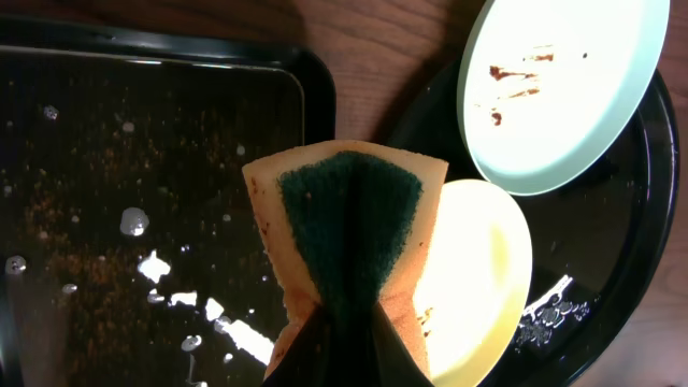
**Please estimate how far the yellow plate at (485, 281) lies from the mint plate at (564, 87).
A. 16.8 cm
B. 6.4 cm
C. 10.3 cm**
A

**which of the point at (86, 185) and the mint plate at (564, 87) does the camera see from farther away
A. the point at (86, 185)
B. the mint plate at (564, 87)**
B

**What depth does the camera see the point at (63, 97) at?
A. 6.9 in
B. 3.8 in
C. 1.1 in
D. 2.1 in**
A

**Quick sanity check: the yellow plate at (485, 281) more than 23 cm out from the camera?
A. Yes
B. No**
A

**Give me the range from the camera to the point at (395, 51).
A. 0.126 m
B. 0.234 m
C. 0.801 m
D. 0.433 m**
B

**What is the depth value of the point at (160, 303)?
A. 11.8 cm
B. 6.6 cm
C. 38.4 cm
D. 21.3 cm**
D

